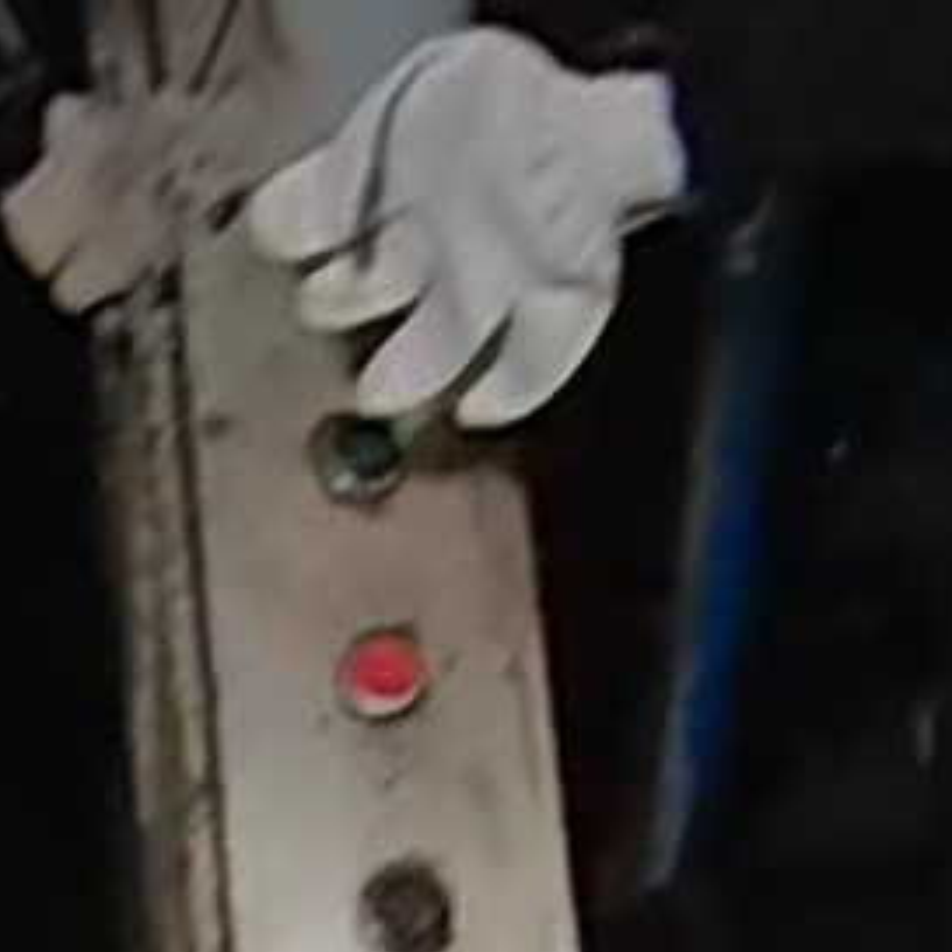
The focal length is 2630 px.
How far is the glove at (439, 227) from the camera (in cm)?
86.1
